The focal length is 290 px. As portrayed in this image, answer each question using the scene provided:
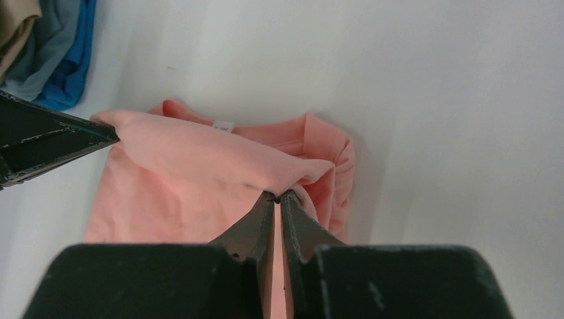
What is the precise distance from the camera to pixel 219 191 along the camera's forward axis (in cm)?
19.9

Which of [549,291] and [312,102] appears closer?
[549,291]

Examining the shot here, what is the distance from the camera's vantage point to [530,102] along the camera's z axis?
158 mm

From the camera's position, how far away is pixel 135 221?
0.263 metres

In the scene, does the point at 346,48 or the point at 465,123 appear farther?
the point at 346,48

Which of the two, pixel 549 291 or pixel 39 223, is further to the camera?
pixel 39 223

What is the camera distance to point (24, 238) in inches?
15.40

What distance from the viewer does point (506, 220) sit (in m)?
0.158

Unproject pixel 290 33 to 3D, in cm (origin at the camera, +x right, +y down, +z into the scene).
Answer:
(0.8, -10.2, 23.0)

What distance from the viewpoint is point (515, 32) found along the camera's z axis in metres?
0.164

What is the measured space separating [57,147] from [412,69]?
278 mm

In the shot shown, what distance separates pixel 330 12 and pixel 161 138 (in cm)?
15.8

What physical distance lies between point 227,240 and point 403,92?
159 mm

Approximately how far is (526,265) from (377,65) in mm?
145

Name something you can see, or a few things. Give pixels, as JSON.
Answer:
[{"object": "white label", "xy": [224, 125]}]

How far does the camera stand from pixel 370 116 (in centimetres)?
19.6

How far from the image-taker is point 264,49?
240 millimetres

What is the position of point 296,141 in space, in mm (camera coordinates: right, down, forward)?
(12, -14, 213)
